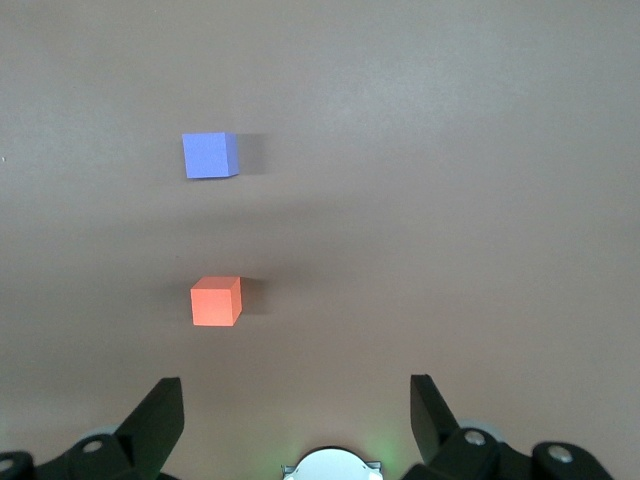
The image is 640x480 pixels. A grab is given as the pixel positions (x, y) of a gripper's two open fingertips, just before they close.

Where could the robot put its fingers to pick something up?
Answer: [[213, 126], [218, 180]]

